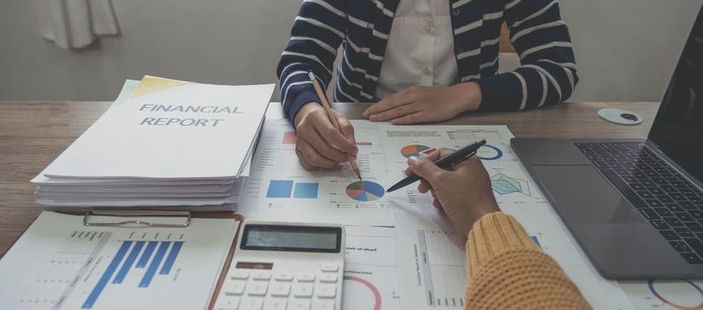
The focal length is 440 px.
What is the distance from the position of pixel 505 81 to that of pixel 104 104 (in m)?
0.78

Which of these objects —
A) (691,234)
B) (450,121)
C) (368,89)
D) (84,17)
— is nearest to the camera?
(691,234)

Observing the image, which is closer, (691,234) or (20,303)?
(20,303)

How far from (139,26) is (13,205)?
142 centimetres

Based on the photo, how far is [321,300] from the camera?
0.40 meters

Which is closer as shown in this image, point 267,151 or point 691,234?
point 691,234

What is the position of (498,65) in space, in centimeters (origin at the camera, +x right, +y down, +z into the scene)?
(36, -22, 108)

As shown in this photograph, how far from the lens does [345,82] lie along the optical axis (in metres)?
1.05

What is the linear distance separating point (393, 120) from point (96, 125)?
1.57 ft

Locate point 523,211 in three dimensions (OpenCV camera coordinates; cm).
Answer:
(22, 7, 56)

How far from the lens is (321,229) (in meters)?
0.48

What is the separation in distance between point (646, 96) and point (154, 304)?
225 centimetres

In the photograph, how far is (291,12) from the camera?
1.78 metres

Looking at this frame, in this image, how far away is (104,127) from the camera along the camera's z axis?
64 centimetres

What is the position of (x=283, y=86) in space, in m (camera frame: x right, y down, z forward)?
(-0.13, -0.13, 0.83)

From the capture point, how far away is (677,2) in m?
1.79

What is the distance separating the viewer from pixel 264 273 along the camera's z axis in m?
0.43

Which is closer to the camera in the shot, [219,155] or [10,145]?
[219,155]

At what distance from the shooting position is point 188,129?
2.10 feet

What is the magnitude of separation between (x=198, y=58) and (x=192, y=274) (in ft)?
5.20

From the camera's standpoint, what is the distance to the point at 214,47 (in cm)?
183

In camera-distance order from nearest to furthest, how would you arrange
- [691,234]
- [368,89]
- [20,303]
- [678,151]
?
[20,303] → [691,234] → [678,151] → [368,89]

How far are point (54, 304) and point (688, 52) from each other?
2.84ft
